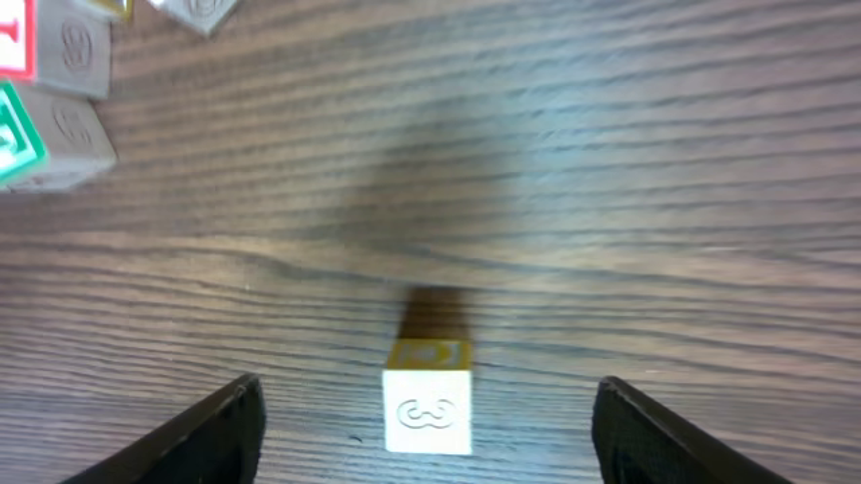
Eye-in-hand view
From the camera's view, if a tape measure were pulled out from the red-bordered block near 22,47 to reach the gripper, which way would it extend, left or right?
Right.

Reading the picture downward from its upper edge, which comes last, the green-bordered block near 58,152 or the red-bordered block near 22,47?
The green-bordered block.

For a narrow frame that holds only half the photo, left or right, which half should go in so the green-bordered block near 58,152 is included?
Left.

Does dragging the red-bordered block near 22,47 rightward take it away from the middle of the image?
No.

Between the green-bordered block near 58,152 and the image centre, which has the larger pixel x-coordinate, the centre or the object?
The centre.

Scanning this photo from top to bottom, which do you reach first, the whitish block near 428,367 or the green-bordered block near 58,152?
The green-bordered block.

